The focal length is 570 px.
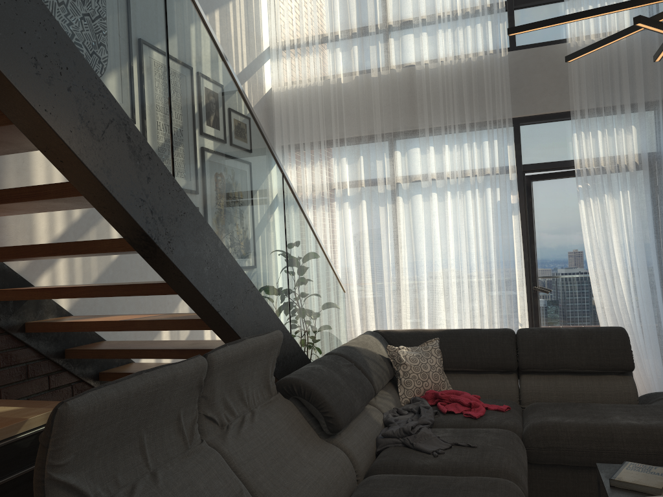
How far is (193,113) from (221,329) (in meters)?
0.88

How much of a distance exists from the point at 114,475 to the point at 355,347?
1988 mm

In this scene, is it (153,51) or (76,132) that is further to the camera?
(153,51)

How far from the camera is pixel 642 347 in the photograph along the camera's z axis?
4665 millimetres

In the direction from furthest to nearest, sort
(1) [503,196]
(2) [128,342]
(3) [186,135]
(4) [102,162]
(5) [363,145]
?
(5) [363,145] > (1) [503,196] > (2) [128,342] > (3) [186,135] > (4) [102,162]

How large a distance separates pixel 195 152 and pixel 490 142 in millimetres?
3562

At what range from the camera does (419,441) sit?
2592 mm

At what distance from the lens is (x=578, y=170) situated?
5.02 metres

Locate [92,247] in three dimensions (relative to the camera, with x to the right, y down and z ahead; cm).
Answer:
(-87, 0, 210)

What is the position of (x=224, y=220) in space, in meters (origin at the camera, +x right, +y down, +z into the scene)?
(-0.46, -0.12, 2.45)

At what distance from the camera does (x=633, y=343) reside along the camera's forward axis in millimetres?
4618

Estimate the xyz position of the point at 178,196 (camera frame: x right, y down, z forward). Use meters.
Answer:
(-0.55, -0.19, 2.05)

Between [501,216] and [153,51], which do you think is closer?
[153,51]

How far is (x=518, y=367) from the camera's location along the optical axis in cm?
353

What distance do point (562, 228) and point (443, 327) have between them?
4.78 feet

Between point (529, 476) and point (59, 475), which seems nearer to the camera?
point (59, 475)

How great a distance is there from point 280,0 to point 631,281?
13.8 feet

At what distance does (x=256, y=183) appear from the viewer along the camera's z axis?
278cm

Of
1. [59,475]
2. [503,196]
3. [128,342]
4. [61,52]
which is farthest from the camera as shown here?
[503,196]

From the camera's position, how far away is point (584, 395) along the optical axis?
11.0ft

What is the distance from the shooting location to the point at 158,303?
3.91 meters

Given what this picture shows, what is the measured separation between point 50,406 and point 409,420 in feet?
5.48

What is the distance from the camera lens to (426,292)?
5.34 m
